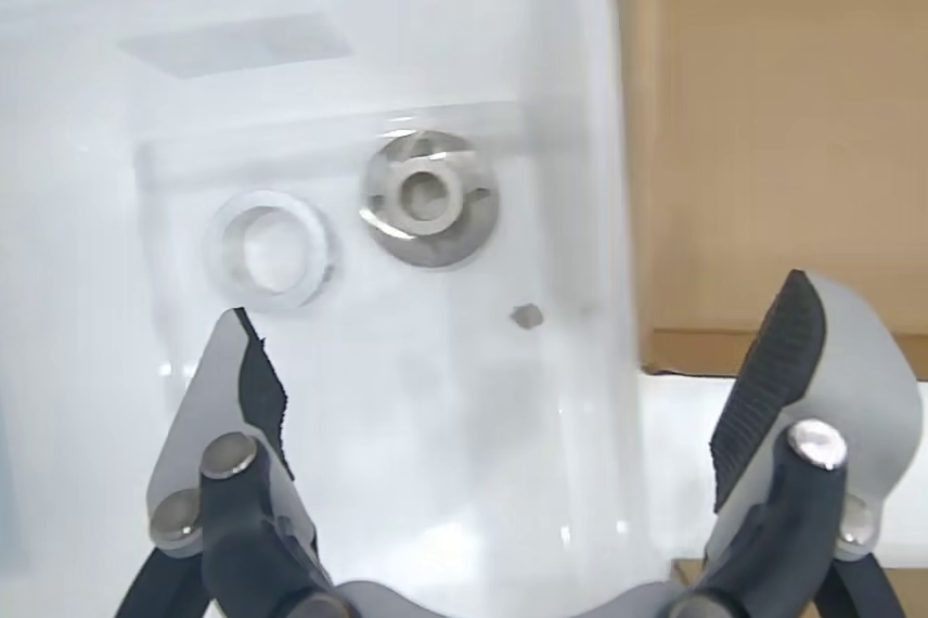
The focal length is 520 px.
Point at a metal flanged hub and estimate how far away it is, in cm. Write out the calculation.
Position in the image: (461, 223)
Opposite edges: (422, 266), (439, 131)
Apparent span = √((439 − 422)² + (266 − 131)²) = 136 px
True span ≈ 5.9 cm
Distance = focal length × true span ÷ apparent span = 520 × 5.9 ÷ 136 = 22.6 cm
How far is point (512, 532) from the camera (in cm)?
23.8
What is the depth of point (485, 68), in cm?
22.2
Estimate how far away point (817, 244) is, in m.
0.23
